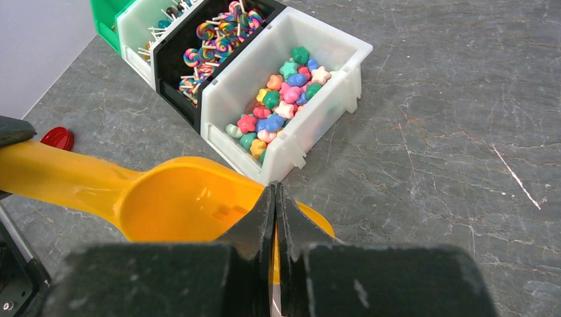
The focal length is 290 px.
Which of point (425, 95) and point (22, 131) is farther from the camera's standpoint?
point (425, 95)

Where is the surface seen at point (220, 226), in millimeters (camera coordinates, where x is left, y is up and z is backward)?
(34, -39, -164)

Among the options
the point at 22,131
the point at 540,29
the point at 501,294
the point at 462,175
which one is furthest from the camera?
the point at 540,29

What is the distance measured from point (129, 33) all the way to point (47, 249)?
34.3cm

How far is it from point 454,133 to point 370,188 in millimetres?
103

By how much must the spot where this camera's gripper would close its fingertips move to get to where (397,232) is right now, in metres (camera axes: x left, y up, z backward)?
(-0.117, -0.054, -0.126)

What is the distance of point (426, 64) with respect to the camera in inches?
13.15

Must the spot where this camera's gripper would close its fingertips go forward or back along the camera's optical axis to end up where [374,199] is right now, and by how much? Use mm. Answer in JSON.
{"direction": "forward", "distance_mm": 145}

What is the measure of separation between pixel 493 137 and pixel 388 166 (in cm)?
10.4

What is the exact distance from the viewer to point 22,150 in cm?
12.9

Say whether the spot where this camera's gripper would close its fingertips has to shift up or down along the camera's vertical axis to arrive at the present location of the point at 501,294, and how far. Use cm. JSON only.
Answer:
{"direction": "down", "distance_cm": 9.5}

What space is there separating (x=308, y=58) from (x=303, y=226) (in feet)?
1.013

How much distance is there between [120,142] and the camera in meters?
0.440

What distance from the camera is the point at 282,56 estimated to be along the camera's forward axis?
356 mm

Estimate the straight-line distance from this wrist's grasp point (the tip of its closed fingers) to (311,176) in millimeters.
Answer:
179

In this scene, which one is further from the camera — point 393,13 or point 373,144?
point 393,13

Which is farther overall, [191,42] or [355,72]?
[191,42]

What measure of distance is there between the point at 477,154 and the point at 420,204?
0.250ft

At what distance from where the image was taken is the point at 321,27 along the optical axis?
0.303 m

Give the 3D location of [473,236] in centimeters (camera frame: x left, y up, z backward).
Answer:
(-17.5, -7.0, -25.5)

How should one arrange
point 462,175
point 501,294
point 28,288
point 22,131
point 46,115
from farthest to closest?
point 46,115 > point 28,288 > point 462,175 > point 501,294 > point 22,131

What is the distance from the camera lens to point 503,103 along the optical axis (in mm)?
291

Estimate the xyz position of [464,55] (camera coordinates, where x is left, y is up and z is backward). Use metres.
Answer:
(-0.212, 0.119, -0.324)

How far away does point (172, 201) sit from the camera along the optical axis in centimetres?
15.2

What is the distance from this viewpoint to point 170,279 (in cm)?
3.2

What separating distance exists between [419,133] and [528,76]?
12.4cm

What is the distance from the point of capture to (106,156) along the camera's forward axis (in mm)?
438
